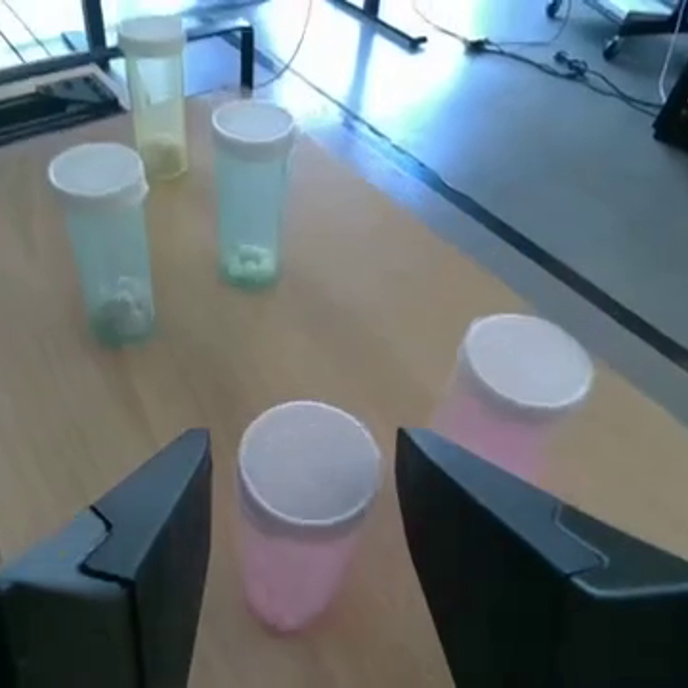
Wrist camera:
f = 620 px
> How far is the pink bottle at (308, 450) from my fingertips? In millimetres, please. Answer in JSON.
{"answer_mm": 3}
